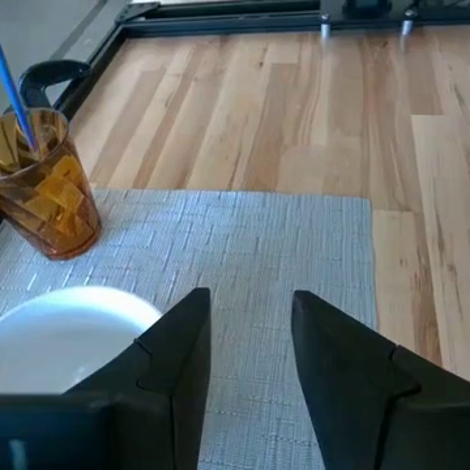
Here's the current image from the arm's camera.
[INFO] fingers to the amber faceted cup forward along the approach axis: 21.8 centimeters.
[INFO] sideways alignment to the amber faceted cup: Left: 15.4 centimeters.
